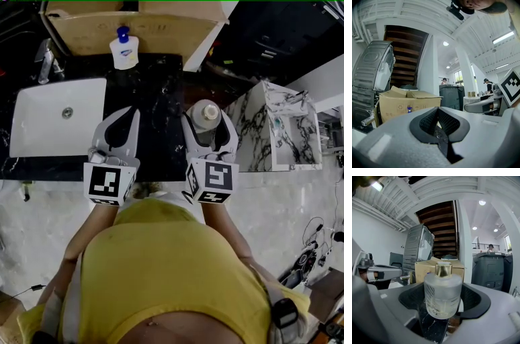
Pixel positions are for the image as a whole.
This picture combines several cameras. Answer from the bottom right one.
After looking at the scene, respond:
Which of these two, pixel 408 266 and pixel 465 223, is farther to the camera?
pixel 408 266

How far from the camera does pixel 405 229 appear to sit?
1.949 meters

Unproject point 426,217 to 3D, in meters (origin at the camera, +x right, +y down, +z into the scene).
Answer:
(-0.385, -1.481, 1.416)

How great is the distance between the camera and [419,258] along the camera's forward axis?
948 mm

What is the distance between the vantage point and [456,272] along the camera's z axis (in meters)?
0.361

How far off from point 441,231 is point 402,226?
1738 mm

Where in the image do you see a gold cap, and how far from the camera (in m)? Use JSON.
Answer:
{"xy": [443, 270], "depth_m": 0.069}

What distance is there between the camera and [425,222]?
59.54 inches

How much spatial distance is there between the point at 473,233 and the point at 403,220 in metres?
5.984

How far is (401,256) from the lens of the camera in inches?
86.53

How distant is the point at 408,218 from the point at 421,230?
4.898ft

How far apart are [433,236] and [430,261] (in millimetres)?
888

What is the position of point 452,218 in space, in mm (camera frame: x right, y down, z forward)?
(479, -1296, 1192)

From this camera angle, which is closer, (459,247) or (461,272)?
(461,272)

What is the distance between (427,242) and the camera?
3.644ft

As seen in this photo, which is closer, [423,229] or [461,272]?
[461,272]

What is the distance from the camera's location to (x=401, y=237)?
2228 millimetres

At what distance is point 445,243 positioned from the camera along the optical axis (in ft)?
6.817
